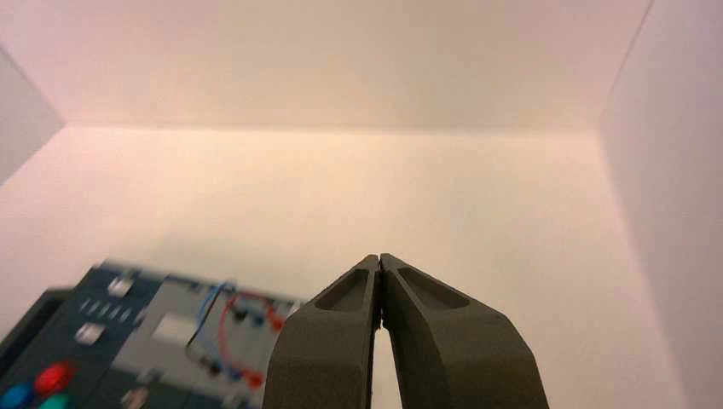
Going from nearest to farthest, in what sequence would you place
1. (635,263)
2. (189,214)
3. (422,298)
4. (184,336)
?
(422,298), (184,336), (635,263), (189,214)

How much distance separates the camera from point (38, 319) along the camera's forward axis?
0.42m

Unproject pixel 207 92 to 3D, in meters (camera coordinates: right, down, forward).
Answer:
(-0.283, -0.218, 0.689)

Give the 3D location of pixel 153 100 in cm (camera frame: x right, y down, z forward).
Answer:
(-40.9, -21.5, 72.7)

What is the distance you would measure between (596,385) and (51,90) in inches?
42.25

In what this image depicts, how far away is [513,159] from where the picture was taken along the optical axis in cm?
61.2

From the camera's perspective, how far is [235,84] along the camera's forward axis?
0.67 meters

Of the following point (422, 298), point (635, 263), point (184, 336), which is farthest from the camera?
point (635, 263)

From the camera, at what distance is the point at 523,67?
56.9 centimetres

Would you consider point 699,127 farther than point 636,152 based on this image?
No

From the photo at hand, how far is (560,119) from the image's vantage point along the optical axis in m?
0.62

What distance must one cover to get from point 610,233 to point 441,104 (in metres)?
0.33

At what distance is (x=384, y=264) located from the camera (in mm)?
129

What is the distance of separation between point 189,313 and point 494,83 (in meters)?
0.56

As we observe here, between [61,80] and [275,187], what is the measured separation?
0.53 metres

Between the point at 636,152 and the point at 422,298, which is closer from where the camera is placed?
the point at 422,298

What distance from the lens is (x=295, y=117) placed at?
2.295ft

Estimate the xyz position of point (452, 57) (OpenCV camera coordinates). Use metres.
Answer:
(0.153, -0.237, 0.574)

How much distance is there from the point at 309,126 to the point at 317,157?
0.279 ft

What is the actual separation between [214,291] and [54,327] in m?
0.18

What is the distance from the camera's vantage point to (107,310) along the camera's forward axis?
1.364 ft

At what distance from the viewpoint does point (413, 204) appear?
22.62 inches
